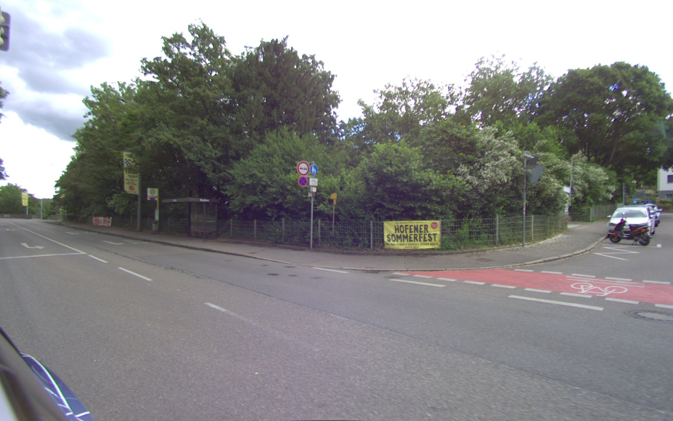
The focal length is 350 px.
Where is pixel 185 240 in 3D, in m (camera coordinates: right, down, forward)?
(-8.73, 1.84, 20.92)

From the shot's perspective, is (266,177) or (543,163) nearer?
(543,163)

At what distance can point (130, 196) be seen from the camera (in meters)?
35.9

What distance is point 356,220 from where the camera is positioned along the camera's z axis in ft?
45.6

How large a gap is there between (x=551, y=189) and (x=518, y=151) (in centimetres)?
244

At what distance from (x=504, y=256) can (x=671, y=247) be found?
705cm

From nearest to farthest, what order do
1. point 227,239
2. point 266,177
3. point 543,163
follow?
point 543,163
point 266,177
point 227,239

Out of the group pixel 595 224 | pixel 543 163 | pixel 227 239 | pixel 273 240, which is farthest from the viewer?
pixel 595 224

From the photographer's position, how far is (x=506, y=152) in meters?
12.9

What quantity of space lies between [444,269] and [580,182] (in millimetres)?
22970

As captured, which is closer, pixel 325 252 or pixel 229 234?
pixel 325 252

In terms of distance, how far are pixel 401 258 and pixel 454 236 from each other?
3.40 m

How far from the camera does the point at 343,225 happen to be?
15.4m

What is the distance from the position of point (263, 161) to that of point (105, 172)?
2694cm

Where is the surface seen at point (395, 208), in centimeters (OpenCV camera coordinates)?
(239, -4, 1305)

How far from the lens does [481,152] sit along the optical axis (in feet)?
47.8

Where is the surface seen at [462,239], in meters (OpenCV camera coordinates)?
(5.39, 1.19, 14.32)

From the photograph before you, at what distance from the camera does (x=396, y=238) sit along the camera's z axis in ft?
42.2

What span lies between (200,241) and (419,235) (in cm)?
1340

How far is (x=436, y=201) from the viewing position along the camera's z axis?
44.4 feet

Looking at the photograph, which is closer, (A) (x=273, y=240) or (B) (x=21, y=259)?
(B) (x=21, y=259)

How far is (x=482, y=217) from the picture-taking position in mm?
13976

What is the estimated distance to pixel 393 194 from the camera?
13.1m
